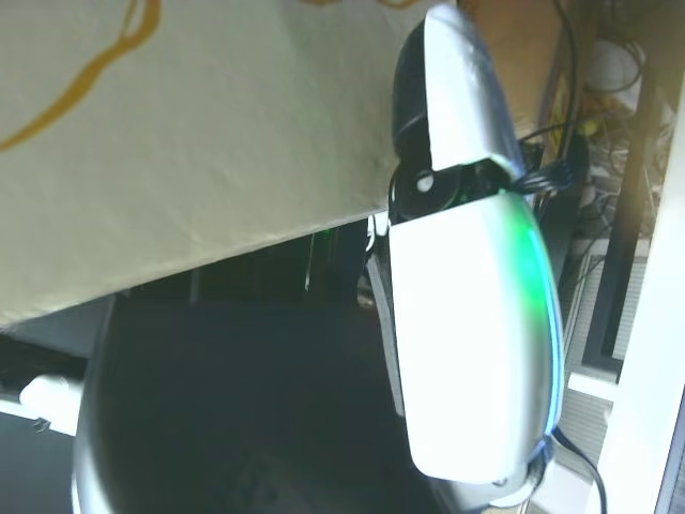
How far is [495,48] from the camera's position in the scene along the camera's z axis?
503 mm
